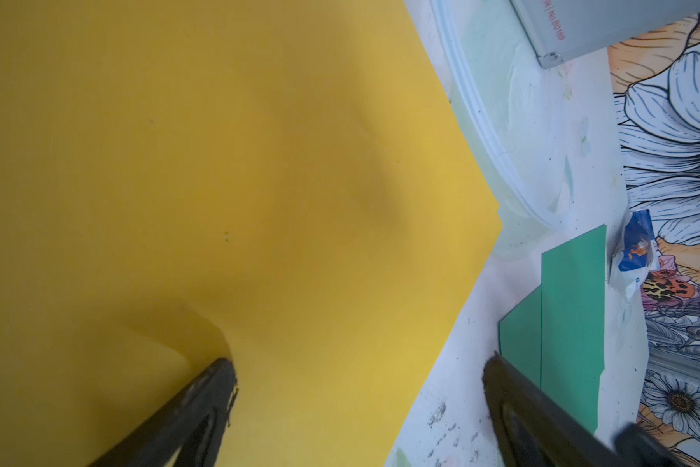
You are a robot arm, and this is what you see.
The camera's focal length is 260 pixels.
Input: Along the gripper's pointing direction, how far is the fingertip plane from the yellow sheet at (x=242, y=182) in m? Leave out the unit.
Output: 0.030
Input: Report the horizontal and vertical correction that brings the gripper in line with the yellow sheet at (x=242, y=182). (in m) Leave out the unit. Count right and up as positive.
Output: (-0.044, 0.058)
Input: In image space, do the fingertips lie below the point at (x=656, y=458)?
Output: no
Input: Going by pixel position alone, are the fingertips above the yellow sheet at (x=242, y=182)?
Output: no
